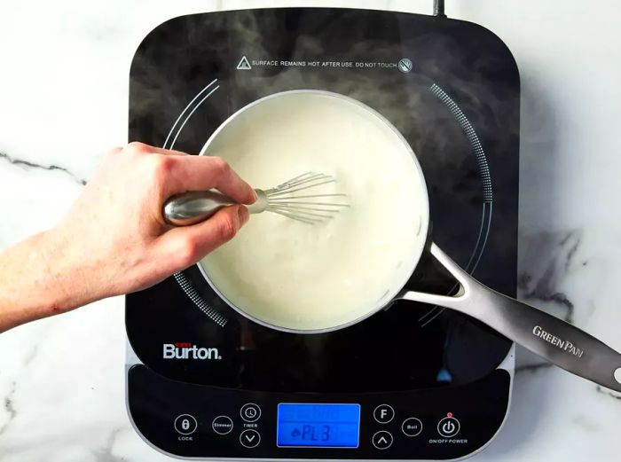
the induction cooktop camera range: 80 cm
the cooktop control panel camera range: 81 cm
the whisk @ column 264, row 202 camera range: 76 cm
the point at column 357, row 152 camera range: 79 cm
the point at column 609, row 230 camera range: 86 cm
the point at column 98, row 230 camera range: 67 cm
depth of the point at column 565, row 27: 86 cm
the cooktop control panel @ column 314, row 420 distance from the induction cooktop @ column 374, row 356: 7 cm
